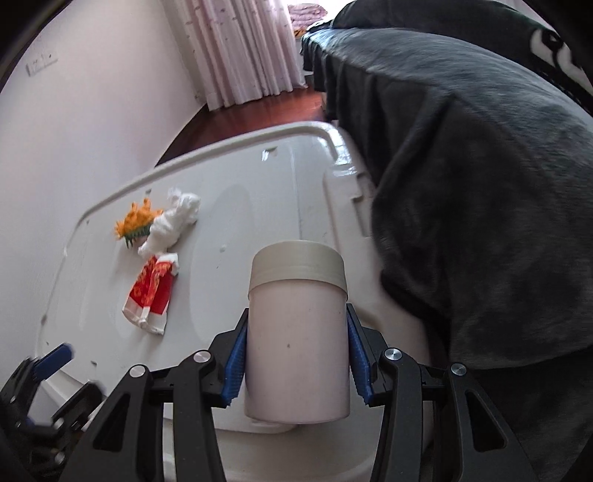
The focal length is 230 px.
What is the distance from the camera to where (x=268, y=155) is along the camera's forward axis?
293 mm

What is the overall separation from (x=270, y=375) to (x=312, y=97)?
69.32 inches

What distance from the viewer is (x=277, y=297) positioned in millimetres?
88

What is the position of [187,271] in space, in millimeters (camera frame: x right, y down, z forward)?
(-115, 15, 213)

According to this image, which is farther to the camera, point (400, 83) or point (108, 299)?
point (108, 299)

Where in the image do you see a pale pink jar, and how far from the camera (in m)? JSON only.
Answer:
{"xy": [297, 345], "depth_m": 0.078}

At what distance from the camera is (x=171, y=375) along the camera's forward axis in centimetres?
6.5

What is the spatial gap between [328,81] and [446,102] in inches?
14.18

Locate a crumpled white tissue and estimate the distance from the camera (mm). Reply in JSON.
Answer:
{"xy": [171, 226], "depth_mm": 221}

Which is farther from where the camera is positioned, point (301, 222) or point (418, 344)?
point (301, 222)

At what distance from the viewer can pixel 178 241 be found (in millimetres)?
240

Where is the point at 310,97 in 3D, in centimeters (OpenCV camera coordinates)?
(7.6, -116.0, 136.4)

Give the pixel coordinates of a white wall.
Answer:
(74, 130)

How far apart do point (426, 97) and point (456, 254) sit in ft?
0.307

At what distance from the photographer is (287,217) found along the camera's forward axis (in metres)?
0.223

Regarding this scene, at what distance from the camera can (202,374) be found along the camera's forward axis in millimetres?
65

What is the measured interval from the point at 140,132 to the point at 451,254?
53.91 inches

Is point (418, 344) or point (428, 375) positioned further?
point (418, 344)

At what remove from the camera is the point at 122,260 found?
9.81 inches

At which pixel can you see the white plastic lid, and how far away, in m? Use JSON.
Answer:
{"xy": [241, 208], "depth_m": 0.245}

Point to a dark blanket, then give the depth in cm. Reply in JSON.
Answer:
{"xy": [463, 167], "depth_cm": 8.5}

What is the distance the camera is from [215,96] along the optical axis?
57.02 inches
